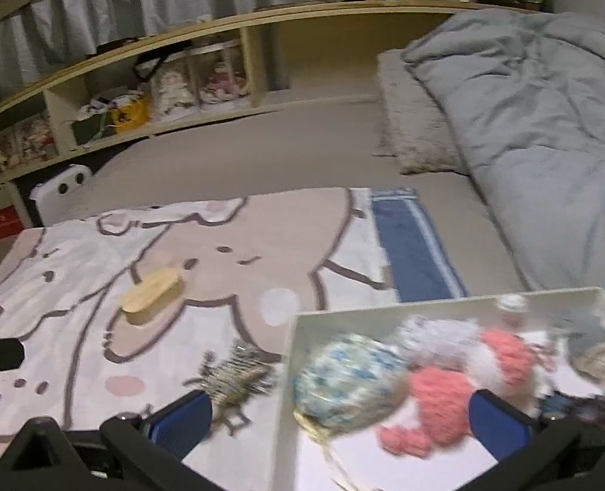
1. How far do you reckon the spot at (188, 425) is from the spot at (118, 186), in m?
approx. 0.890 meters
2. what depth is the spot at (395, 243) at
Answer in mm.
approx. 507 millimeters
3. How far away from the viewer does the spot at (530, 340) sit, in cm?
approx. 33.7 centimeters
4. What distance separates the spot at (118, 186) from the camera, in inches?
approx. 34.3 inches
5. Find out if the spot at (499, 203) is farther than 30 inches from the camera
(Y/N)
N
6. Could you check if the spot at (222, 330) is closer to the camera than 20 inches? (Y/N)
Y
